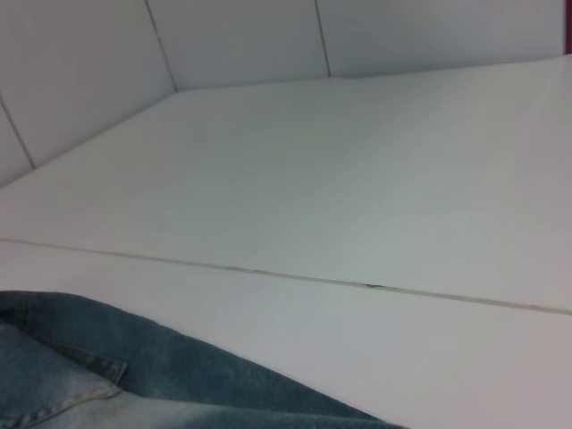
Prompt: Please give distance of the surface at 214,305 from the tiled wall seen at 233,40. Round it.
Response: 72 cm

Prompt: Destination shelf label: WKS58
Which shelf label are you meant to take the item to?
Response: The destination shelf label is WKS58.

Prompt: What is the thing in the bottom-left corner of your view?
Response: It is a piece of blue denim fabric, probably a garment.

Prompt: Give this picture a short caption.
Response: Blue denim on a white surface

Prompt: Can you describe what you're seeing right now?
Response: A piece of blue denim with visible stitching lies on a plain white surface, with pale wall panels behind it.

